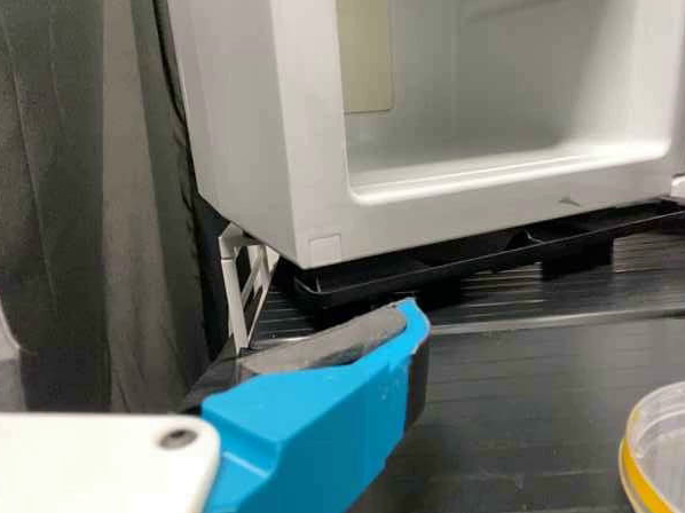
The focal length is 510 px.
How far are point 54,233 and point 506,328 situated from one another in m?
0.682

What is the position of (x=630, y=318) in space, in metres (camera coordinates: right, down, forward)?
(0.157, 0.034, 0.281)

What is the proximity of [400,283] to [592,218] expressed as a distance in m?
0.168

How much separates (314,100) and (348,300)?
0.364 ft

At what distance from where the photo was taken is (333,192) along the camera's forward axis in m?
0.281

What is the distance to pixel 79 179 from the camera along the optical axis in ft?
2.497

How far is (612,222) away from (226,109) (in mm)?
284

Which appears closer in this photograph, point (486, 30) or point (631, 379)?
point (631, 379)

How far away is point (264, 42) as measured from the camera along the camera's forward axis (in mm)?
262

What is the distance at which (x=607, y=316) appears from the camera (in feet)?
0.936

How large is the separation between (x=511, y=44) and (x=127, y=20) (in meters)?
0.574

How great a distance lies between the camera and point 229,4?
0.301 m

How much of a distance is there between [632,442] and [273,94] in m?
0.216

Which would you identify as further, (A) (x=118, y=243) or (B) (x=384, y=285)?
(A) (x=118, y=243)

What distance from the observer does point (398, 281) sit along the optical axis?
0.301 meters

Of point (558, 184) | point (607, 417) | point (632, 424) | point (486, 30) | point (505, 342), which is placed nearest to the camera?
point (632, 424)

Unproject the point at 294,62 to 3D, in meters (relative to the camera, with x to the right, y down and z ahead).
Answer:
(-0.023, -0.095, 0.254)

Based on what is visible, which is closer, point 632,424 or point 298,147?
point 632,424

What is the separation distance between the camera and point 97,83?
76.0 centimetres

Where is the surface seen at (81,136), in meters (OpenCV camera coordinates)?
(-0.378, -0.174, 0.754)

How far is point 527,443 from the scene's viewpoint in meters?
0.188

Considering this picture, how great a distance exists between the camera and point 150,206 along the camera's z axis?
2.691 ft

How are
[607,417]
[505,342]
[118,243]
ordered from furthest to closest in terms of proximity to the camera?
[118,243], [505,342], [607,417]
